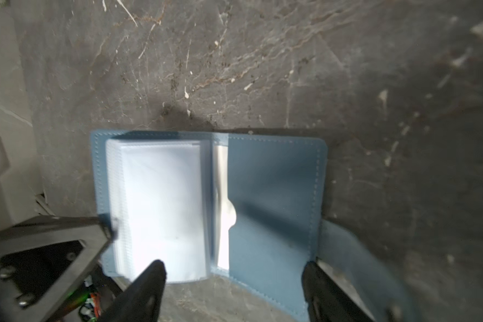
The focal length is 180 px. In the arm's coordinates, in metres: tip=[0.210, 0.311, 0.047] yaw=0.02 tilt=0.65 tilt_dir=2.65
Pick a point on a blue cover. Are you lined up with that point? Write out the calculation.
Blue cover: at (276, 166)
Where the gripper would land, going straight down: (255, 244)
Gap right in the picture ≈ 0.011 m
Gap up in the picture ≈ 0.048 m
Picture right, in the arm's axes = (cos(yaw), sin(yaw)) = (cos(0.02), sin(0.02)) = (1.000, 0.020)
Picture up, in the arm's axes = (-sin(yaw), cos(yaw)) = (-0.020, 1.000)
Move = gap right * picture right + gap up * picture up = 0.011 * (1.000, 0.020) + 0.048 * (-0.020, 1.000) = (0.010, 0.048) m
Target = tip + move = (0.210, 0.311) + (0.010, 0.048) = (0.220, 0.359) m
Length of the move = sqrt(0.010^2 + 0.048^2) = 0.049 m
Lined up (within 0.02 m)? 0.049 >= 0.02, so no
